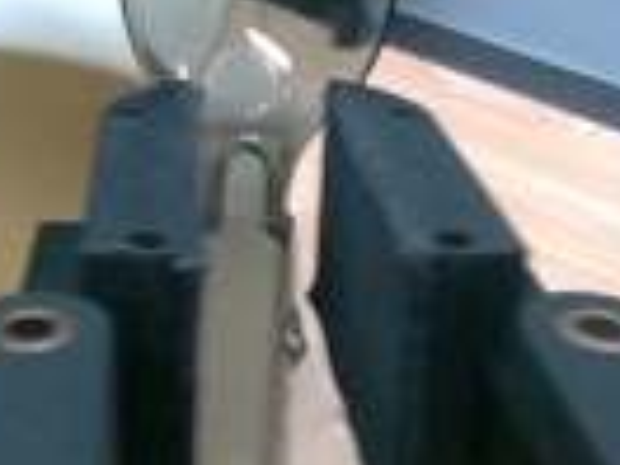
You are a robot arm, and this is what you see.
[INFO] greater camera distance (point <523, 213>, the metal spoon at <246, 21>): Point <523, 213>
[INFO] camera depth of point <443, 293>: 3 in
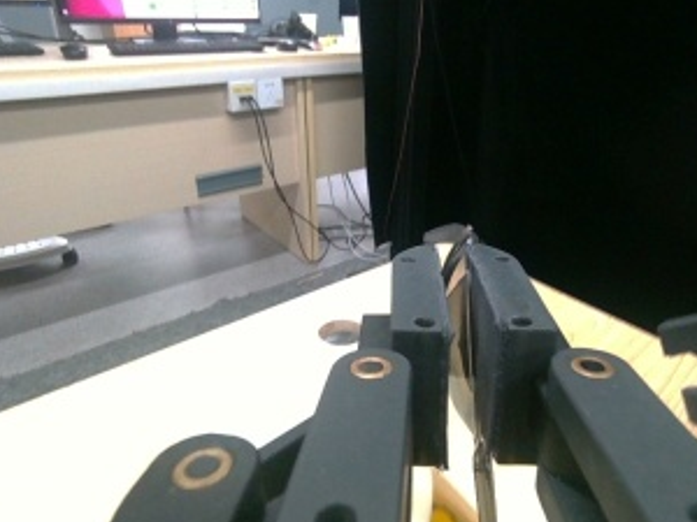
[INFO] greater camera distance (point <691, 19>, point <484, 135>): Point <484, 135>
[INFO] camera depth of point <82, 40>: 61 in
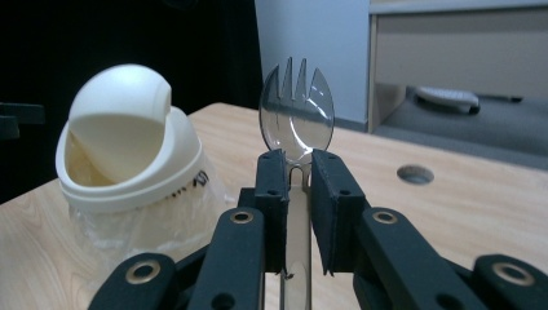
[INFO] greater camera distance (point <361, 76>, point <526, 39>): Point <361, 76>
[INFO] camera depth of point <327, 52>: 64 in
